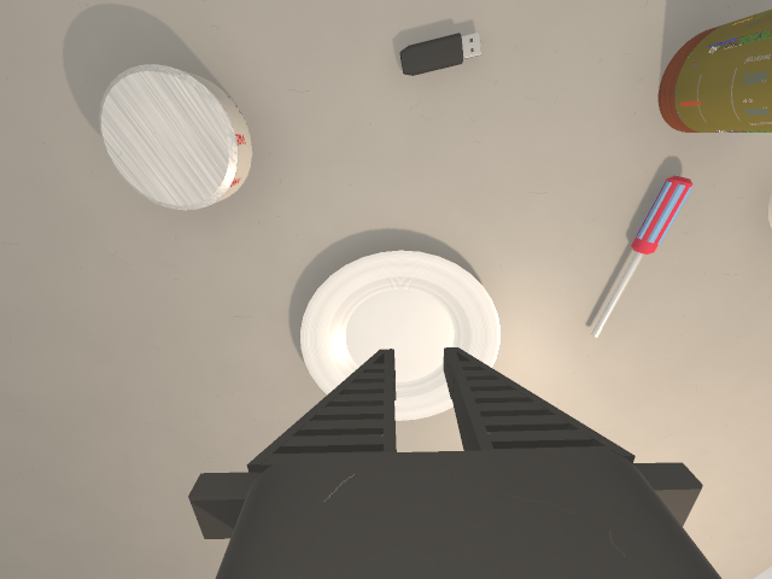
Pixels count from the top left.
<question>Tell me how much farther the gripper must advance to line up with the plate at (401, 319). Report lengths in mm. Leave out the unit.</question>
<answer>169</answer>
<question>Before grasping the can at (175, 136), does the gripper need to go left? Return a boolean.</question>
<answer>true</answer>
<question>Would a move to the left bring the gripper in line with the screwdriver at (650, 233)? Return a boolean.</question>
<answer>false</answer>
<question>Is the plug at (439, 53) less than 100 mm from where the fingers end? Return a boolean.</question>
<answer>false</answer>
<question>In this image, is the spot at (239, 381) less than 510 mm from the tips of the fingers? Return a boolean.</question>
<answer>true</answer>
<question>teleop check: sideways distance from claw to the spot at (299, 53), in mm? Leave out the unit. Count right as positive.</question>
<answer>-67</answer>
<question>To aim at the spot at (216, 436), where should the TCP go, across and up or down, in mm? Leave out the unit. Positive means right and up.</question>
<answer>(-189, -220)</answer>
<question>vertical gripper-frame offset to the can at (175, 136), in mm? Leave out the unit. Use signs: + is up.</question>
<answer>+69</answer>
